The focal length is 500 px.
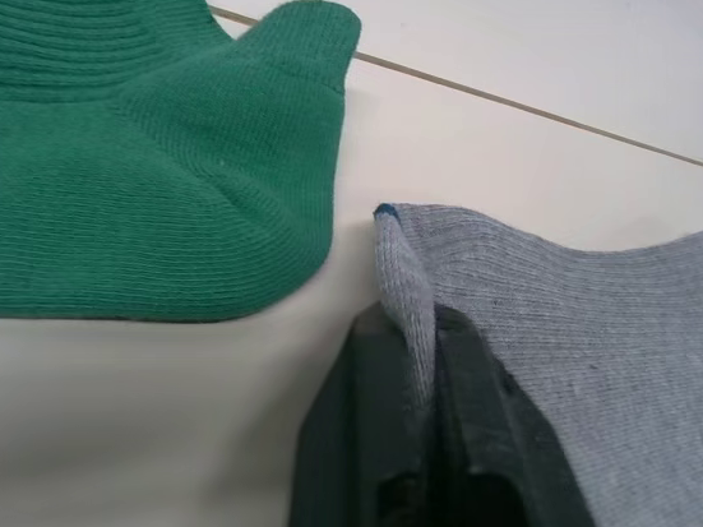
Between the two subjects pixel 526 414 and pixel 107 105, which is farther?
pixel 107 105

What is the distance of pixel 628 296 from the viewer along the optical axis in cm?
12.7

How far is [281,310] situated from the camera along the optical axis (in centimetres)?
9.9

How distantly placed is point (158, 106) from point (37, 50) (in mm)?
26

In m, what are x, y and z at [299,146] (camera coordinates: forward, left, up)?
(0.116, 0.012, 0.027)

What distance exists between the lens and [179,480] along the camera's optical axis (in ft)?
0.27

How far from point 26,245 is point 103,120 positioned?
0.04 metres

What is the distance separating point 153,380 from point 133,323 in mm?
10

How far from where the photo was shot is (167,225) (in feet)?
0.30

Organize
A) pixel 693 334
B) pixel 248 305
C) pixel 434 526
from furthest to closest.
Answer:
pixel 693 334
pixel 248 305
pixel 434 526

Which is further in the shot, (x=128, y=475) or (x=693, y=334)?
(x=693, y=334)

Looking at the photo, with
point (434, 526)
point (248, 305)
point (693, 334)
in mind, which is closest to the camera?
point (434, 526)

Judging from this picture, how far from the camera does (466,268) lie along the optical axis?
102 mm

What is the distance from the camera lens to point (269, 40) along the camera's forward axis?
4.92 inches

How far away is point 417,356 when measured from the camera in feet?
0.23

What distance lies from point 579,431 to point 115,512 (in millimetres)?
84

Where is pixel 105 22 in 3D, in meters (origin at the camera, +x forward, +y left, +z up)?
(0.117, 0.057, 0.056)

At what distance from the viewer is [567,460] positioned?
0.201 feet

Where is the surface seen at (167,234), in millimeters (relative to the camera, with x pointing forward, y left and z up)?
(91, 33, 5)

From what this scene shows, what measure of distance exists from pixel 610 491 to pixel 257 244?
0.267ft

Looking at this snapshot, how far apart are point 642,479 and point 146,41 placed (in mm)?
145

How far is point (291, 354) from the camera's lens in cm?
9.6
